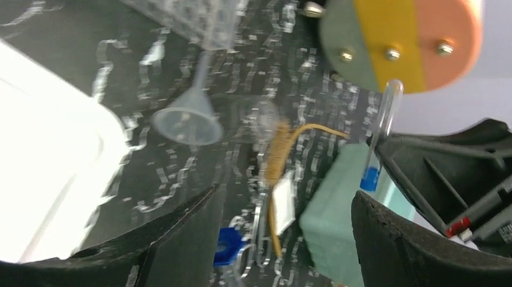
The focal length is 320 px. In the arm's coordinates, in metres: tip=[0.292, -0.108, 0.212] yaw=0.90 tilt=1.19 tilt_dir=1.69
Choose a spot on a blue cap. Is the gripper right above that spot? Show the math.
Blue cap: at (229, 237)
Going straight down, the gripper lands at: (79, 159)
Error right in the picture ≈ 0.144 m
Error up in the picture ≈ -0.113 m
Picture right, in the arm's axes = (cos(yaw), sin(yaw)) = (cos(0.90), sin(0.90)) = (0.622, 0.783)
Picture up, in the arm's axes = (-sin(yaw), cos(yaw)) = (-0.783, 0.622)
Move = error right · picture right + error up · picture up = 0.144 · (0.622, 0.783) + (-0.113) · (-0.783, 0.622) = (0.178, 0.042) m
New position = tip + move = (0.292, -0.108) + (0.178, 0.042) = (0.470, -0.066) m
Length of the move = √(0.178² + 0.042²) = 0.183 m
Lined up (within 0.02 m)? 0.183 ≥ 0.02, so no
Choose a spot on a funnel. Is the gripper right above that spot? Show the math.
Funnel: at (184, 121)
Going straight down, the gripper lands at: (79, 159)
Error right in the picture ≈ 0.084 m
Error up in the picture ≈ 0.026 m
Picture right, in the arm's axes = (cos(yaw), sin(yaw)) = (cos(0.90), sin(0.90)) = (0.622, 0.783)
Picture up, in the arm's axes = (-sin(yaw), cos(yaw)) = (-0.783, 0.622)
Move = error right · picture right + error up · picture up = 0.084 · (0.622, 0.783) + 0.026 · (-0.783, 0.622) = (0.032, 0.082) m
New position = tip + move = (0.292, -0.108) + (0.032, 0.082) = (0.324, -0.026) m
Length of the move = √(0.032² + 0.082²) = 0.088 m
Lined up (within 0.02 m)? 0.088 ≥ 0.02, so no
